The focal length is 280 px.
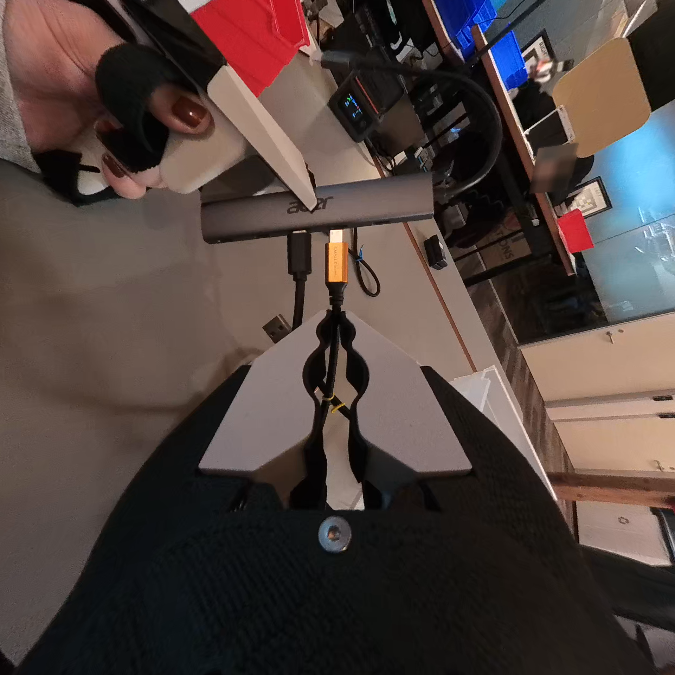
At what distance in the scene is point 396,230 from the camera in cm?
49.5

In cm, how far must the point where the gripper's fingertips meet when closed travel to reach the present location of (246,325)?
11.6

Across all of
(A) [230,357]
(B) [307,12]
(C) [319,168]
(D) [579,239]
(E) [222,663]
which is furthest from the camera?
(D) [579,239]

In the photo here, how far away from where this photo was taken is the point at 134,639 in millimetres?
39

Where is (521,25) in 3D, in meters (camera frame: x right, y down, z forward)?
(1.683, -2.850, 2.589)

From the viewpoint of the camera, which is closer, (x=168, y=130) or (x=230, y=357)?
(x=168, y=130)

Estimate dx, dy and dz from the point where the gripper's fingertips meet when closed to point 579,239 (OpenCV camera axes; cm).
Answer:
(131.9, -51.9, 139.2)

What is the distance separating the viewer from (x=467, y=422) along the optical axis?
0.249ft

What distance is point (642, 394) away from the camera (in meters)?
3.306

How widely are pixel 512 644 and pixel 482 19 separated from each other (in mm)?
2146

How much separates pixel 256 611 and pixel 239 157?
161 millimetres

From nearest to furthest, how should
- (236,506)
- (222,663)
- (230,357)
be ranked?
(222,663) → (236,506) → (230,357)

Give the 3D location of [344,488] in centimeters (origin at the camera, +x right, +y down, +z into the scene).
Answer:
(0.7, 14.2, 26.6)

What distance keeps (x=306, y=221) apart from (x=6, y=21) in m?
0.139

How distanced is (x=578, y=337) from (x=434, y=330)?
3998 mm

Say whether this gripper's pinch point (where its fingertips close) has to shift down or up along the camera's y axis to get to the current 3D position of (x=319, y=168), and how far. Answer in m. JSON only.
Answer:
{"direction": "up", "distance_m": 0.213}

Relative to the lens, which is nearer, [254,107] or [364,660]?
[364,660]

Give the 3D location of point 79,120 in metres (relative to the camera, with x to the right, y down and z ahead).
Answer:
(-0.140, -0.118, 0.154)

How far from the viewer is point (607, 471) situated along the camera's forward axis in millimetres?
3903

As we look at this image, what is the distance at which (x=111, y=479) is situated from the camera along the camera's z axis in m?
0.156

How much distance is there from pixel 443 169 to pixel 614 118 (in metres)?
1.222

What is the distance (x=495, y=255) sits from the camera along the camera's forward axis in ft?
11.930

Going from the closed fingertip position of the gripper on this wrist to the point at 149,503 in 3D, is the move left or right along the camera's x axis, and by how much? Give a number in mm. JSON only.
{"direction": "left", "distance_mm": 38}

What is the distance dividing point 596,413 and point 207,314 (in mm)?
4917

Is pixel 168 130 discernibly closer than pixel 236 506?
No

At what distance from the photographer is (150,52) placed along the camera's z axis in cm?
11.9

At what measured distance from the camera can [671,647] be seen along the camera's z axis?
43.26 inches
